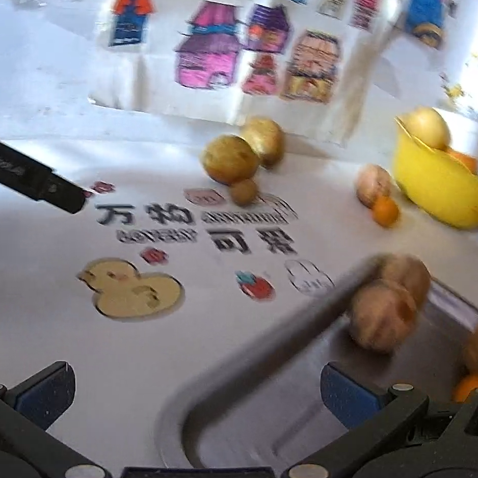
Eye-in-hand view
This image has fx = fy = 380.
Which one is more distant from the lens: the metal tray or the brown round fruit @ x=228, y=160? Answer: brown round fruit
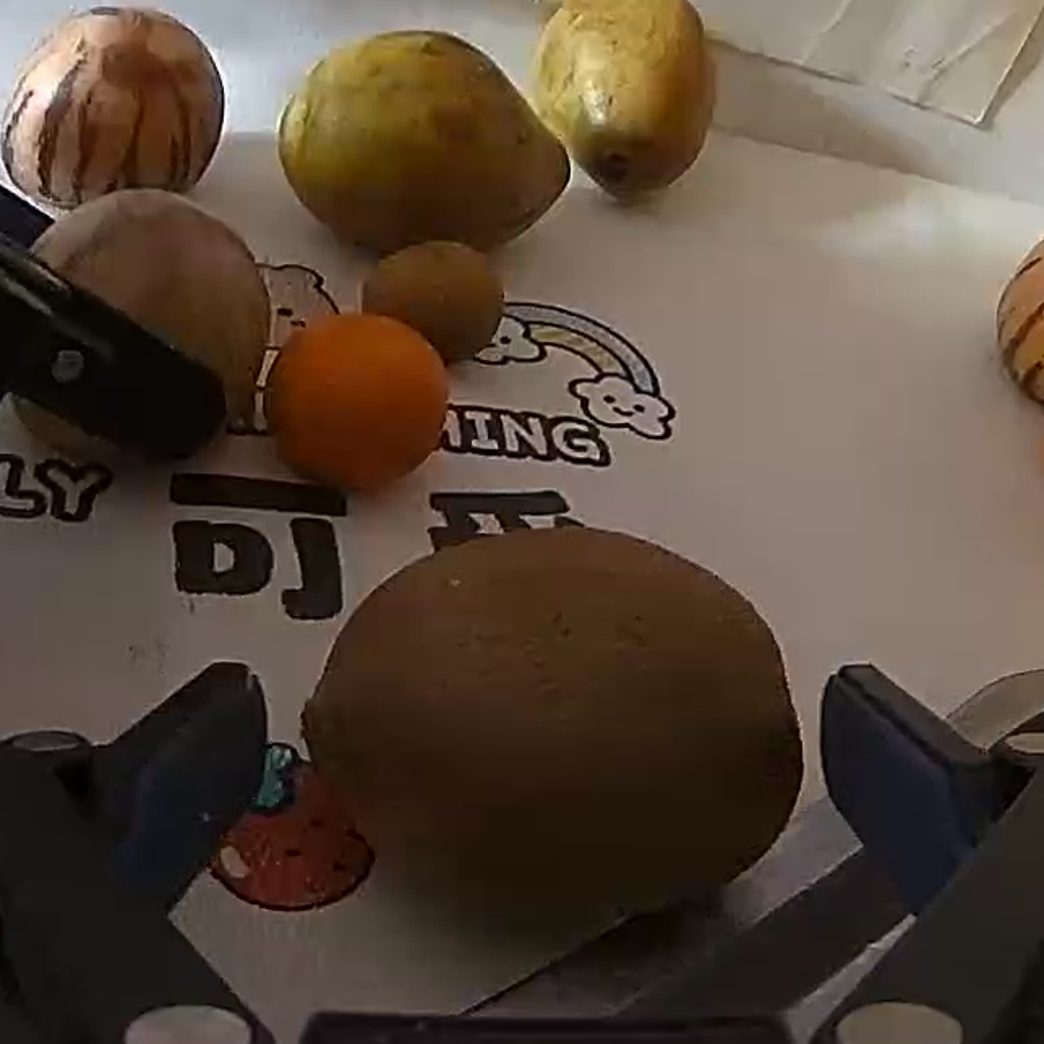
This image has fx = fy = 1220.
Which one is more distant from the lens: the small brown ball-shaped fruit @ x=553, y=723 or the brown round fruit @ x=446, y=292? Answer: brown round fruit
